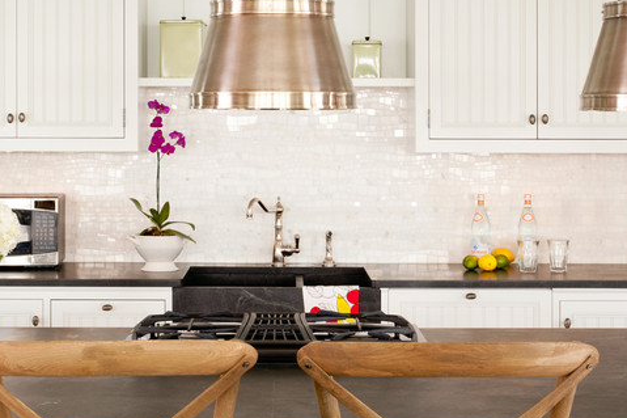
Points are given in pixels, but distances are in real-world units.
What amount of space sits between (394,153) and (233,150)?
695 millimetres

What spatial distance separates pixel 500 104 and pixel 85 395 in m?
2.52

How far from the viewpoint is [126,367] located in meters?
1.84

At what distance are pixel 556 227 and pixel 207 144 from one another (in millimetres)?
1544

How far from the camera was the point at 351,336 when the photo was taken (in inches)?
102

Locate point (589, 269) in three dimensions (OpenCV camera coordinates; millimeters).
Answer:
(1123, 243, 4471)

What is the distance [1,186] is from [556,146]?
2.34 metres

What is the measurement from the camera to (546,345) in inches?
73.8

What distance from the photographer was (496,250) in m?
4.51

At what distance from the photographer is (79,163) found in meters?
4.60

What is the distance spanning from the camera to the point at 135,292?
160 inches

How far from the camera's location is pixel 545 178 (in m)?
4.68

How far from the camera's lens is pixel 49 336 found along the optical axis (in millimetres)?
2844

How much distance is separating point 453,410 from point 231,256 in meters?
2.58

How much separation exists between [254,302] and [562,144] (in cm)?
137

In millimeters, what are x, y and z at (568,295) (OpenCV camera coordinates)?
(959, 323, 4130)

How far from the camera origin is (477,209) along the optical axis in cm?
464

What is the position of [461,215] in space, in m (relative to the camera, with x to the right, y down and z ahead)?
(0.63, 0.03, 4.68)
